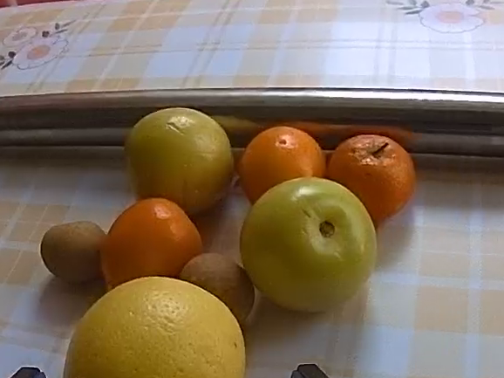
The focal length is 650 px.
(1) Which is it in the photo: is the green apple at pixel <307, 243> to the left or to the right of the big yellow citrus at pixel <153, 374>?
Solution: right
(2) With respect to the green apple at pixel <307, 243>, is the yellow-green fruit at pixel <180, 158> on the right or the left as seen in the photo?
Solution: left
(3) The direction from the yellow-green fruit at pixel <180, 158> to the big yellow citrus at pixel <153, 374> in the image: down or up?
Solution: down
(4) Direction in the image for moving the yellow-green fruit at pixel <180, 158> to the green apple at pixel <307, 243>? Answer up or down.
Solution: down
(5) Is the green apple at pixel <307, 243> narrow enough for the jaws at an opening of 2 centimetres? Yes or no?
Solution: no
